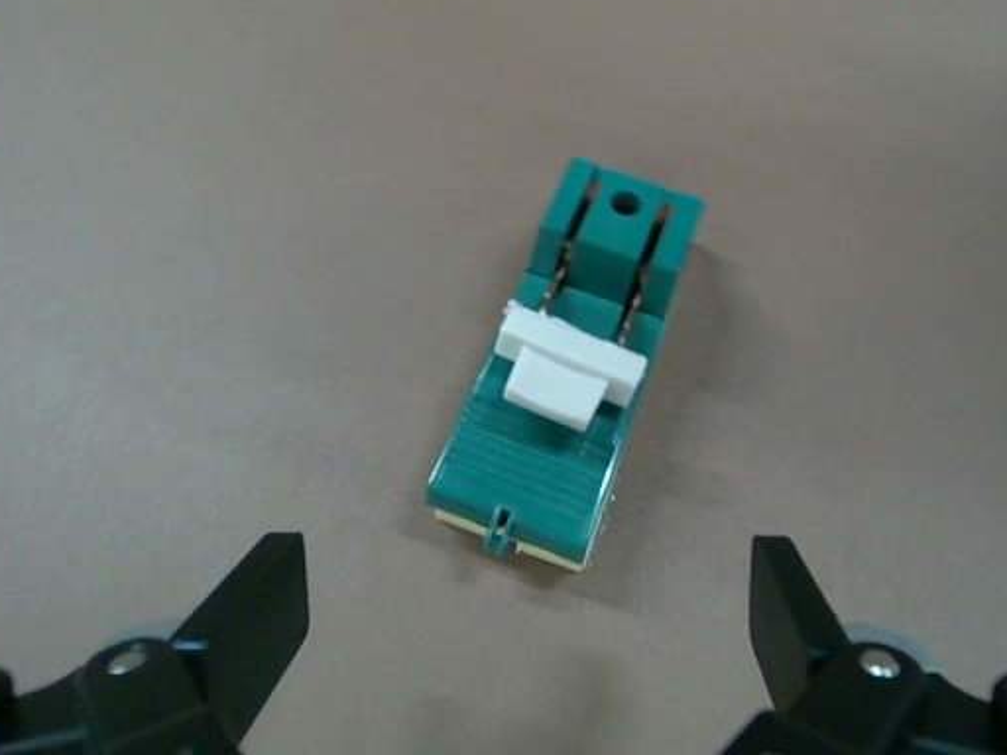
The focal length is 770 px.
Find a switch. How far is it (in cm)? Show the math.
Position in the image: (565, 370)
Edge pixels: (496, 554), (632, 175)
Apparent span = √((632 − 496)² + (554 − 175)²) = 403 px
True span ≈ 10.9 cm
Distance = focal length × true span ÷ apparent span = 770 × 10.9 ÷ 403 = 20.8 cm
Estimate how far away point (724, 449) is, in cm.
23.0
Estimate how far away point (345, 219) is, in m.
0.26
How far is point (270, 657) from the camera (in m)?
0.14
